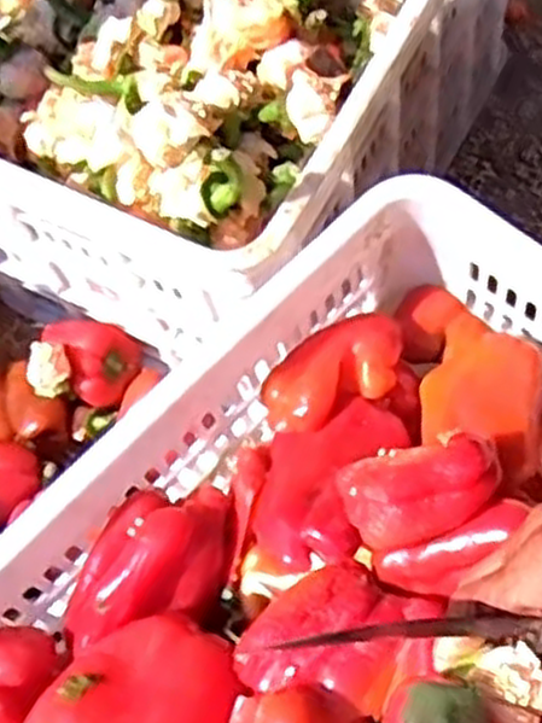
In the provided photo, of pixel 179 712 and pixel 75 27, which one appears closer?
pixel 179 712

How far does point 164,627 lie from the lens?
21.15 inches

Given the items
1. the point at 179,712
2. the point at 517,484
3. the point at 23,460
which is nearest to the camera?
the point at 179,712

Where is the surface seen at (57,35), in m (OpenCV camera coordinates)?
(-0.162, -0.252, 0.749)

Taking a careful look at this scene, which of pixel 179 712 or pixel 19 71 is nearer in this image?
pixel 179 712

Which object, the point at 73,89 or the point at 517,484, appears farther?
the point at 73,89

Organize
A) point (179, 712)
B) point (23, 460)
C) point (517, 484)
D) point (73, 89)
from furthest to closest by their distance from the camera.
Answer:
point (23, 460) > point (73, 89) > point (517, 484) > point (179, 712)

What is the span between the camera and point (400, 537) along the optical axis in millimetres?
500

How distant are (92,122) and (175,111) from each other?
0.212ft

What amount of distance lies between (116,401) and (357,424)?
32.0cm

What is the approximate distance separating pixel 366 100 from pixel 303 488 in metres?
0.266

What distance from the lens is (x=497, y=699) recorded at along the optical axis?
33.9 cm

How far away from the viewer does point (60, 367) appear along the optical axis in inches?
31.79

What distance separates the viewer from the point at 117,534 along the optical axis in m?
0.576

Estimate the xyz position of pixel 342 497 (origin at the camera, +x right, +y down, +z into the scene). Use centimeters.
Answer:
(4.3, 8.1, 55.0)

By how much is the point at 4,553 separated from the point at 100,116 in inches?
11.25

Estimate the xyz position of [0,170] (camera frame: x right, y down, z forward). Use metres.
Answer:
(-0.177, -0.127, 0.650)

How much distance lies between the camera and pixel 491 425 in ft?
1.864

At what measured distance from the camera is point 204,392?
59.5 cm

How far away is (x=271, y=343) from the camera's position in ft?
2.009

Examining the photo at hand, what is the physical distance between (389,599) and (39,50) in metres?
0.508

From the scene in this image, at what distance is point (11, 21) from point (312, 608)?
1.750 feet

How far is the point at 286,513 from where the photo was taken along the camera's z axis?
56.0 centimetres
